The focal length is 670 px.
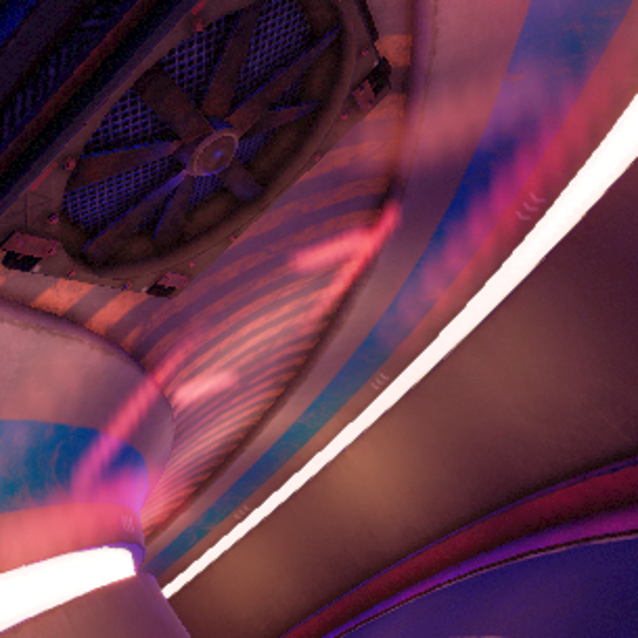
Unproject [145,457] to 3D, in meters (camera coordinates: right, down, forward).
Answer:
(-5.13, 4.05, 19.13)

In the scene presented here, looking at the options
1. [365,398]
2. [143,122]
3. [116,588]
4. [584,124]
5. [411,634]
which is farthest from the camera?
[365,398]

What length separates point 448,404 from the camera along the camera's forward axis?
2925cm

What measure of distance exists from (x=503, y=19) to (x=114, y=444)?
11824 millimetres

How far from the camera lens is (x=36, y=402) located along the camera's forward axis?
11001mm

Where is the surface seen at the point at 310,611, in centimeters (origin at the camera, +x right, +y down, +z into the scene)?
(-67, 1821, 4142)

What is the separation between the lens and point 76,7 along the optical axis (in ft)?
22.6

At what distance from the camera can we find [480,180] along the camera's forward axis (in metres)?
17.9

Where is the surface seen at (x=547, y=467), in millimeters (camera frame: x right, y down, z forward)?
(8592, 5707, 26454)

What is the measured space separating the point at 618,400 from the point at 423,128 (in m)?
11.8

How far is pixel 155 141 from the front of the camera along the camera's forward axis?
8868 mm

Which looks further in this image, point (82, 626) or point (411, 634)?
point (411, 634)

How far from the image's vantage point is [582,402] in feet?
75.1

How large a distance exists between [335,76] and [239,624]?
1643 inches

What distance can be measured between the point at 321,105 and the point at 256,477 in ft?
105

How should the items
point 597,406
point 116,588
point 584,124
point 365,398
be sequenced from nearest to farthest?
point 116,588
point 584,124
point 597,406
point 365,398

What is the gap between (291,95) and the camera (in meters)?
10.9

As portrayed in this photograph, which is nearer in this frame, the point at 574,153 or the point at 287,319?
the point at 574,153

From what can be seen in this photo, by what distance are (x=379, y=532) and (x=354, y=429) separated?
6.03 meters

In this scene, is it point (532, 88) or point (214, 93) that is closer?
point (214, 93)

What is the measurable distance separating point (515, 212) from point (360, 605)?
27599 mm

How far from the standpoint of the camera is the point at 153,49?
6.86 meters

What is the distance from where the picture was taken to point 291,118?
431 inches
